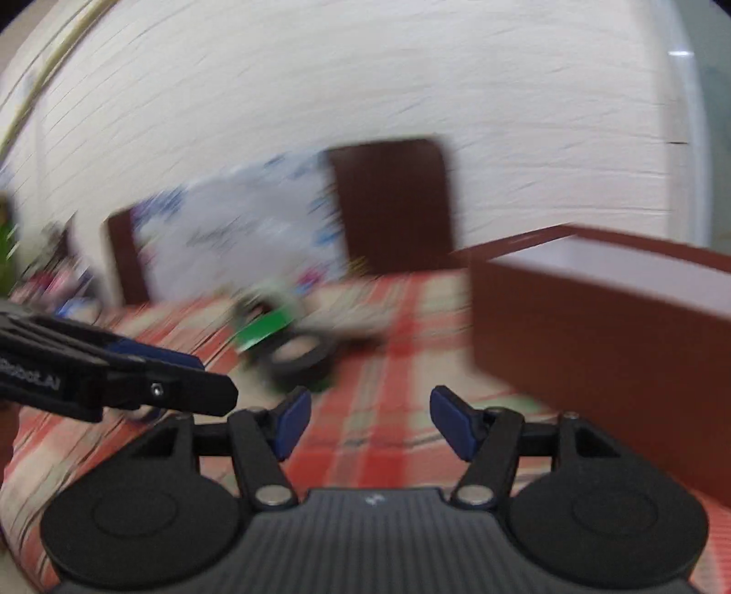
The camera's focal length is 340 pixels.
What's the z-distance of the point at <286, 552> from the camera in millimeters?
About 42 mm
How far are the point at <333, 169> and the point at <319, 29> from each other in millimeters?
About 283 mm
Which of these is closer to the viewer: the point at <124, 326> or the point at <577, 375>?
The point at <577, 375>
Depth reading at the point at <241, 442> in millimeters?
About 75 mm
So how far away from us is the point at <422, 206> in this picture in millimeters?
About 524 mm
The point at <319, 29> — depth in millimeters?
About 441 mm
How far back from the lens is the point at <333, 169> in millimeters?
About 524 mm
